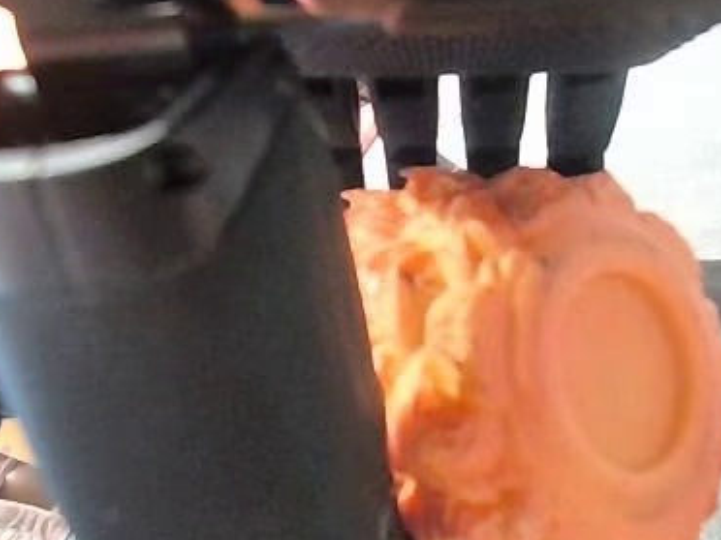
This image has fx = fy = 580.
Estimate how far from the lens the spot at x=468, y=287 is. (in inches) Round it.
3 inches

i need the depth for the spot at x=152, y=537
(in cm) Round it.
6 centimetres

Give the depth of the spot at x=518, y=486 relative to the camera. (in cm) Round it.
9 centimetres

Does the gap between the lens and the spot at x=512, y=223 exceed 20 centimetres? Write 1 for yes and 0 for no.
0

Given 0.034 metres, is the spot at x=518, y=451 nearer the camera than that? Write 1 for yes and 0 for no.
0

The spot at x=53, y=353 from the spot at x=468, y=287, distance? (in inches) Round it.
2 inches

